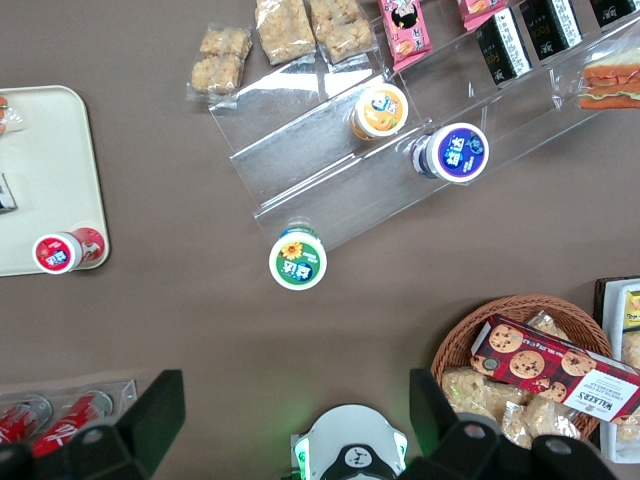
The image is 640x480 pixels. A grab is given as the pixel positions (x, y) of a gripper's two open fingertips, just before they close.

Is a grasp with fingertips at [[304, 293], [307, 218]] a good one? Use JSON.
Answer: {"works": true}

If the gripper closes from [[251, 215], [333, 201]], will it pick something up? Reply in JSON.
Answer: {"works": false, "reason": "misses"}

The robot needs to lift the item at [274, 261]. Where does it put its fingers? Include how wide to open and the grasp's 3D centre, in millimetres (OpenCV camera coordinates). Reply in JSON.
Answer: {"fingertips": [[262, 252], [335, 259]], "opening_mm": 75, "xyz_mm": [-26, 16, 397]}

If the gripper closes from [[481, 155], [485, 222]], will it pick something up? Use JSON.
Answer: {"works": false, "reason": "finger_hits_object"}

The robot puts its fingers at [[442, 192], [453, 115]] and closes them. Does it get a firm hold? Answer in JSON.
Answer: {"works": true}

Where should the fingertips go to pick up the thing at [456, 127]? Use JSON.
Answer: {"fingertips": [[444, 116], [452, 191]]}

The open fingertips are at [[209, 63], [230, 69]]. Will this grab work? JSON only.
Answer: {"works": false, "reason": "too_narrow"}

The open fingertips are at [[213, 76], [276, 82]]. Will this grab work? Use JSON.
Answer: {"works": false, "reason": "finger_hits_object"}

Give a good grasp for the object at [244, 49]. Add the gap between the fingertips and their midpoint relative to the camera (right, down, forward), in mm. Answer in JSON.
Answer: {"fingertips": [[189, 56], [251, 74]], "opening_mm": 88, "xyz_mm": [-146, -245, 537]}

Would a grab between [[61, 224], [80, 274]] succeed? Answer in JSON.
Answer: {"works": true}

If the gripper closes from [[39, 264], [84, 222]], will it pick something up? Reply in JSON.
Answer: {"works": true}

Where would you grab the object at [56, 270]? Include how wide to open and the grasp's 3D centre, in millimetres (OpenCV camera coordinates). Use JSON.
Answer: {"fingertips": [[57, 224], [78, 274]], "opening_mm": 74, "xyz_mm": [-354, 13, 528]}

